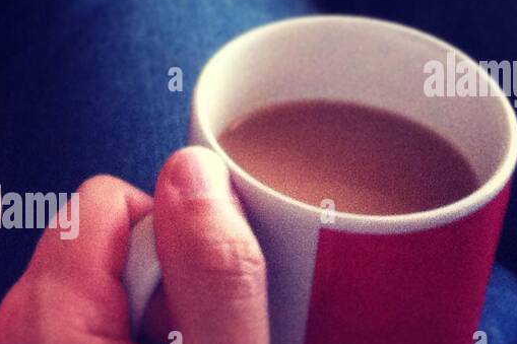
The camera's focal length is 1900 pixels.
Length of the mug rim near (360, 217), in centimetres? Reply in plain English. I'd guess 8 cm.
